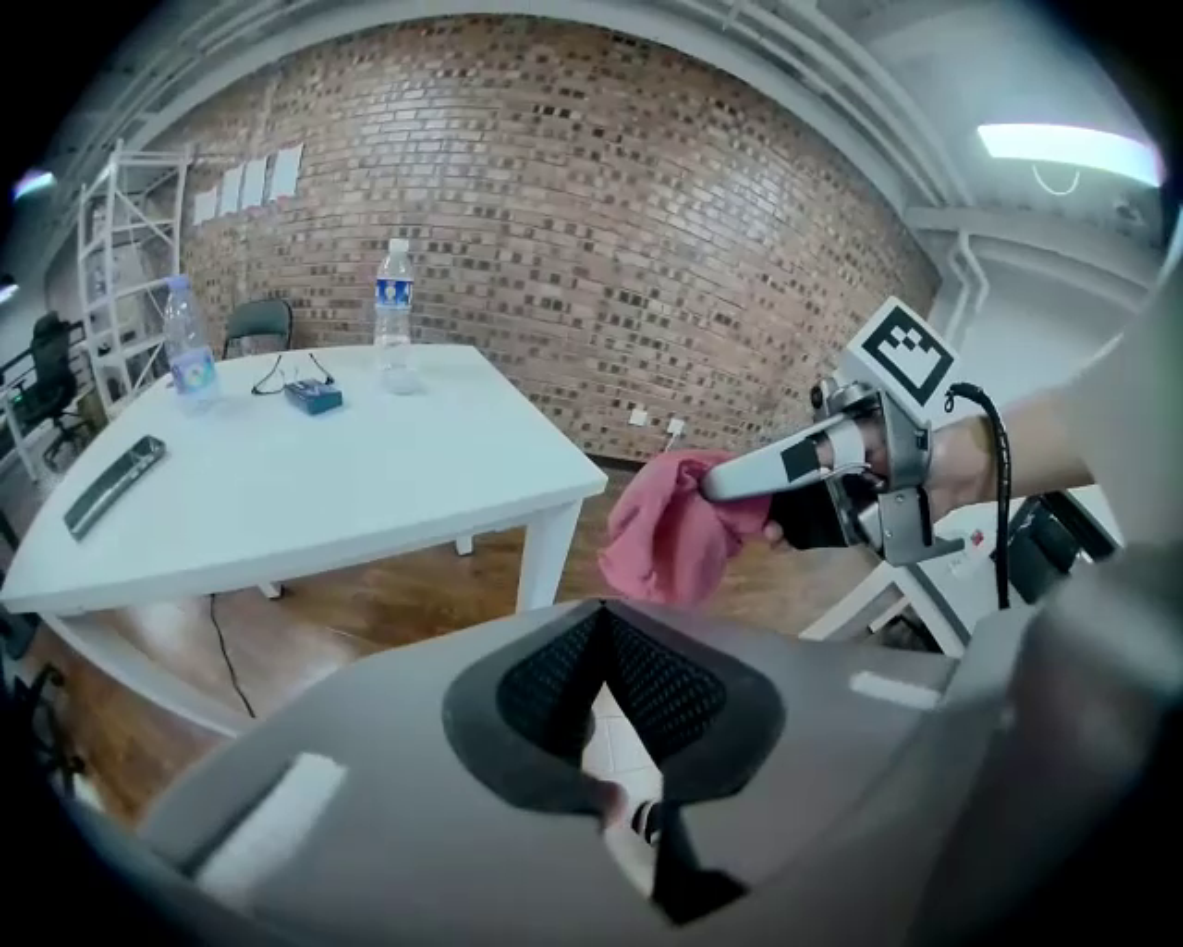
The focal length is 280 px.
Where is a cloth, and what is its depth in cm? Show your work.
Position in the image: (668, 535)
Edge pixels: (627, 487), (724, 568)
Span in the image = sqrt((724 - 627)**2 + (568 - 487)**2) = 126 px
Actual span ~ 9.7 cm
Depth = focal length * actual span / span in the image = 280 * 9.7 / 126 = 21.6 cm
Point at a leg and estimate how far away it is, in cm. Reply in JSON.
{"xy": [546, 557], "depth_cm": 40.7}
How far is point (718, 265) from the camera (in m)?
1.185
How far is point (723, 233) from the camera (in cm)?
109.2
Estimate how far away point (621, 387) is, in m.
1.524
